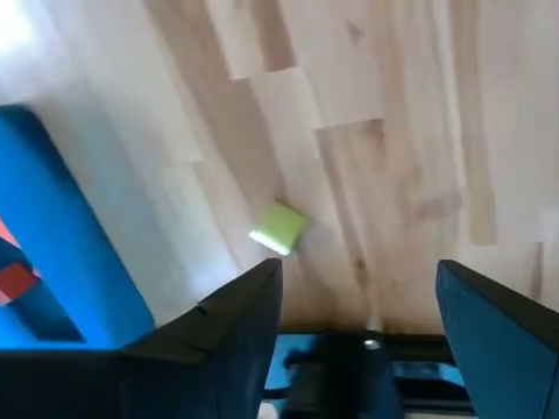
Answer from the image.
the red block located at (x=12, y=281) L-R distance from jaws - Left 0.33m
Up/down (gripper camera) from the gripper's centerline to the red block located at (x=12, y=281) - Down
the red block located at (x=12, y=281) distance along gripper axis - 0.23m
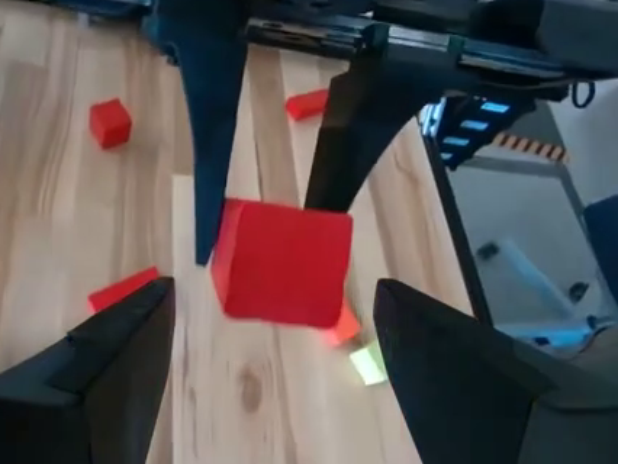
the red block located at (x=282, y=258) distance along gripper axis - 0.01m
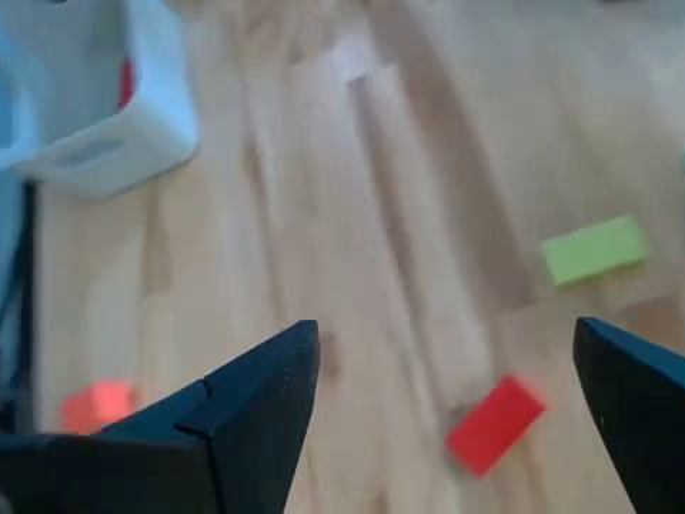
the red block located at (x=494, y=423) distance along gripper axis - 0.13m
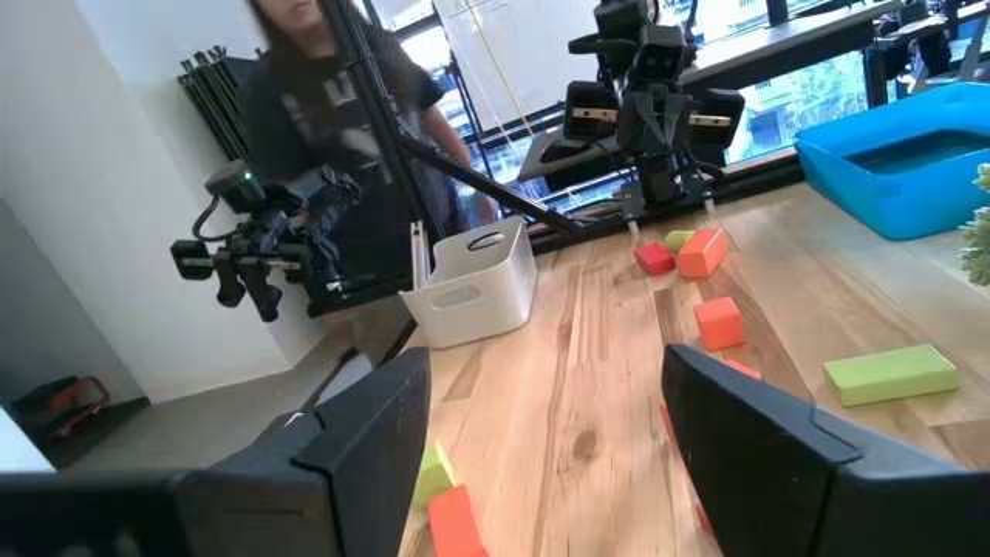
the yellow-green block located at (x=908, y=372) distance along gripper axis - 0.16m
